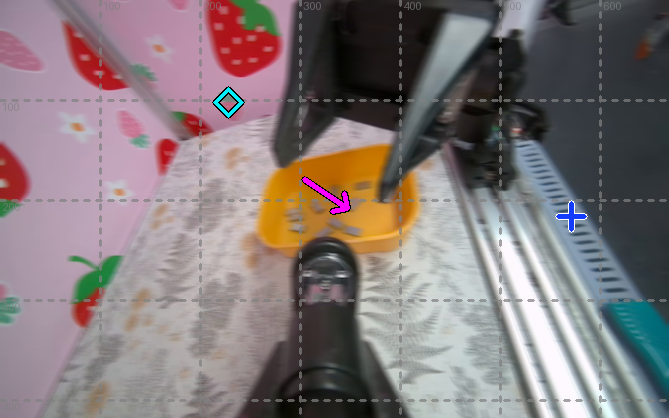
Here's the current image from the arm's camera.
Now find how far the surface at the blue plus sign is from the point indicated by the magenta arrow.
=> Approx. 30.3 cm
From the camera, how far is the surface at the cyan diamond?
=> Approx. 70.4 cm
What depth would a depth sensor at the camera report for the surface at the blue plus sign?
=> Approx. 30.6 cm
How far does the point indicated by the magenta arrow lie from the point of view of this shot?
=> Approx. 40.8 cm
